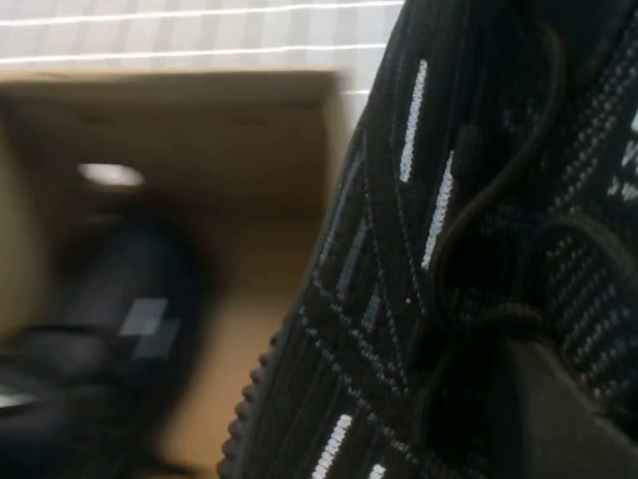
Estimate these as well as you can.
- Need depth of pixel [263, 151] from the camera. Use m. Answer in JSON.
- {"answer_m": 0.355}
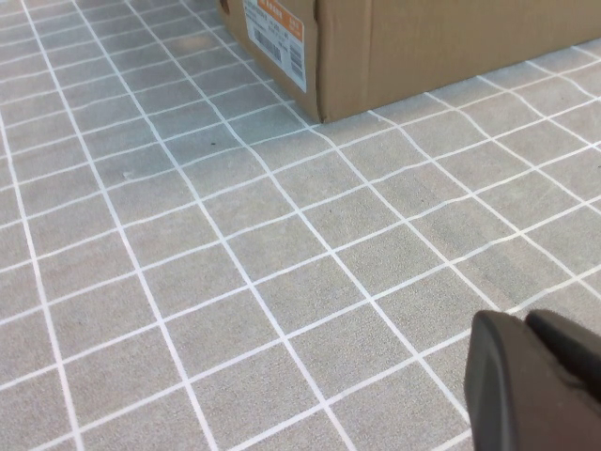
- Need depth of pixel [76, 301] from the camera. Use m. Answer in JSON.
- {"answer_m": 0.294}
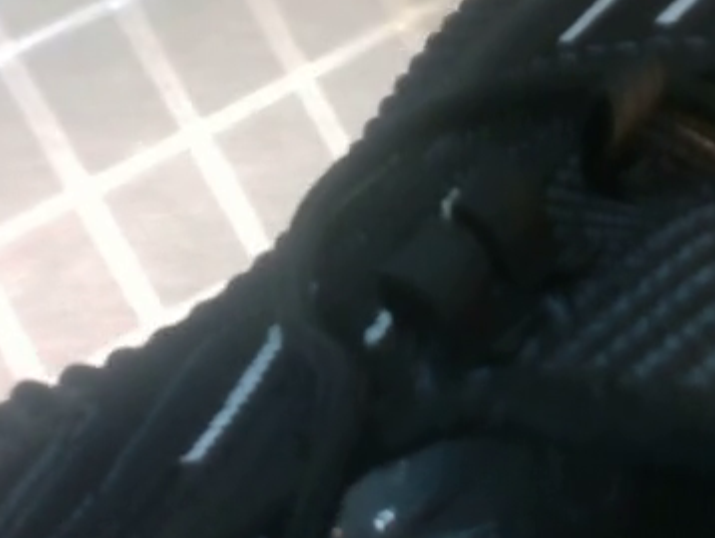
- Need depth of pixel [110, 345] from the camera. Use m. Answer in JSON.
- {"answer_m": 0.367}
